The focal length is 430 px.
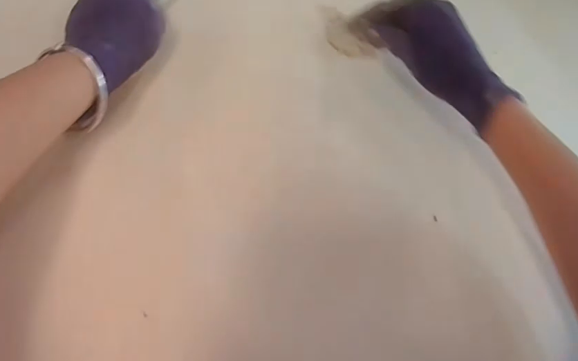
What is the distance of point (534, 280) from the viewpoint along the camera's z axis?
0.909 ft

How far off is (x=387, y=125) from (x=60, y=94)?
24.2 centimetres

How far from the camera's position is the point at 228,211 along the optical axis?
9.95 inches

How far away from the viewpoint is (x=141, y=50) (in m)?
0.269

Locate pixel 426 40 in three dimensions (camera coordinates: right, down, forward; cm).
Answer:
(11.2, -11.2, 31.5)

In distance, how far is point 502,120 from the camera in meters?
0.279

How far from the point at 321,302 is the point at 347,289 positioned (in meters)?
0.019

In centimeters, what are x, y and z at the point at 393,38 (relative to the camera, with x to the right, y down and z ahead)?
(9.2, -12.1, 34.2)

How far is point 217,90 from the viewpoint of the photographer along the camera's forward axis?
0.317 metres

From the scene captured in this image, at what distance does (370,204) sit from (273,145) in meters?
0.077

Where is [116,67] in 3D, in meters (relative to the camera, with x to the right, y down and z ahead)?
(-0.107, -0.075, 0.250)

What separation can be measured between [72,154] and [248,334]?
0.527ft

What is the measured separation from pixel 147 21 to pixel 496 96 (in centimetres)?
25.3

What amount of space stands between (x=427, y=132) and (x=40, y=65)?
292mm

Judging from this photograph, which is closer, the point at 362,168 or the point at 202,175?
the point at 202,175

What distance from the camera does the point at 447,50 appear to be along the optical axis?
0.302 m

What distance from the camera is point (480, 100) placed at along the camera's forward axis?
0.937 ft

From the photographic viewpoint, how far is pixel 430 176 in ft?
1.029

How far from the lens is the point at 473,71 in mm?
289
